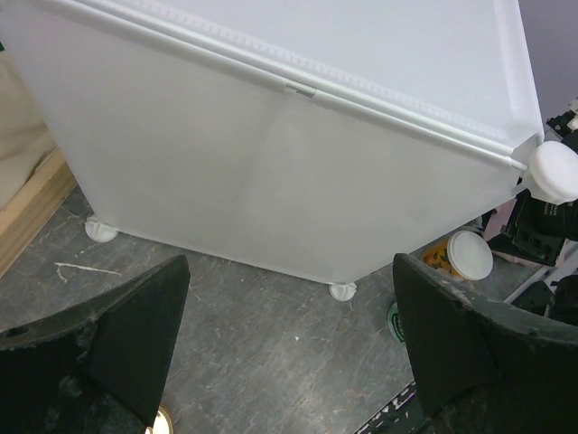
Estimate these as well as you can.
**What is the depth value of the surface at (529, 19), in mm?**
618

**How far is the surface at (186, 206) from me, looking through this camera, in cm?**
31.4

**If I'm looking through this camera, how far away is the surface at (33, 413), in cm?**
6.7

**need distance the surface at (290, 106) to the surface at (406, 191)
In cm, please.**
10.2

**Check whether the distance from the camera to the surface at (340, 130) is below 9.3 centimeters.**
nope

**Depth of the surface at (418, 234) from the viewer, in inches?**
11.4

